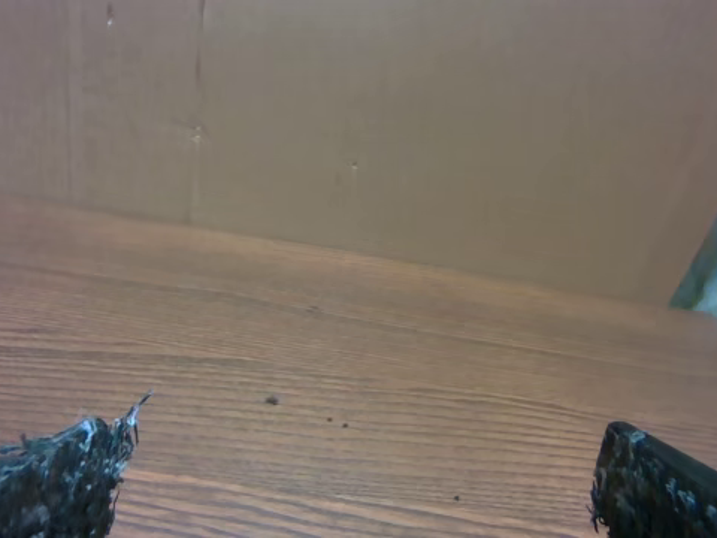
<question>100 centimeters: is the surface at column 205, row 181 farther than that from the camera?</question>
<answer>No</answer>
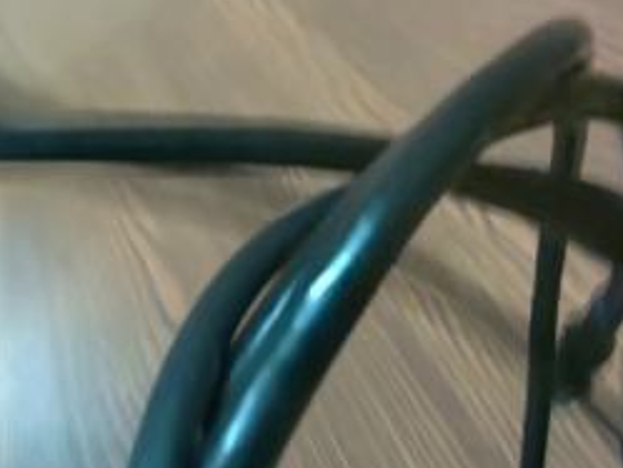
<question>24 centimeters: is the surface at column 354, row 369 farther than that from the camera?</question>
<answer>Yes</answer>
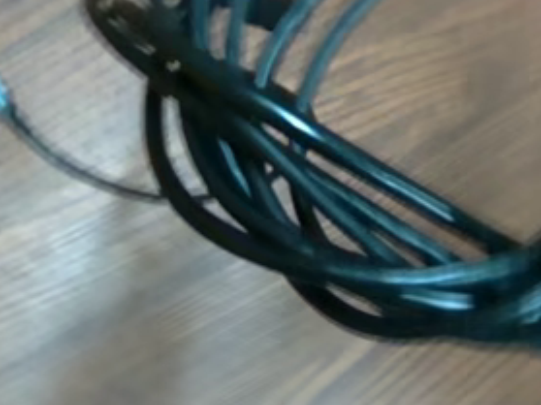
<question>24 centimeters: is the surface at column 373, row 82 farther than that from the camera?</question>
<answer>Yes</answer>
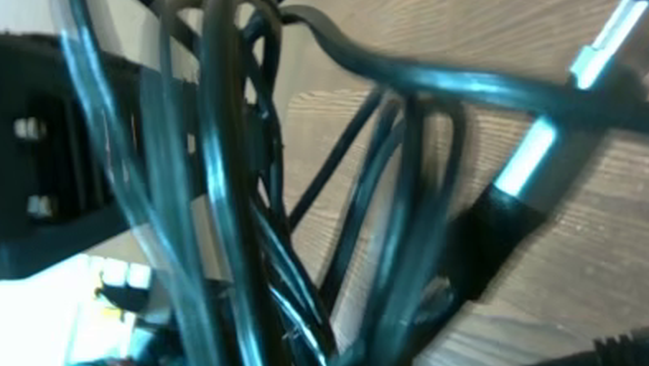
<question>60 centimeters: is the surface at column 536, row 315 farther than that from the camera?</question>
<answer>No</answer>
